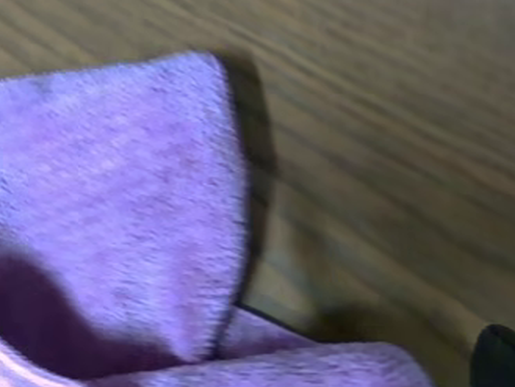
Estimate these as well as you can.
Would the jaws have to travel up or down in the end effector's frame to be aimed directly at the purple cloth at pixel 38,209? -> down
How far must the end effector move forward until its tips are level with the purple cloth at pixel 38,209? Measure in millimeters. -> approx. 109 mm
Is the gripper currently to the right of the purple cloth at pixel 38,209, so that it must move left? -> yes
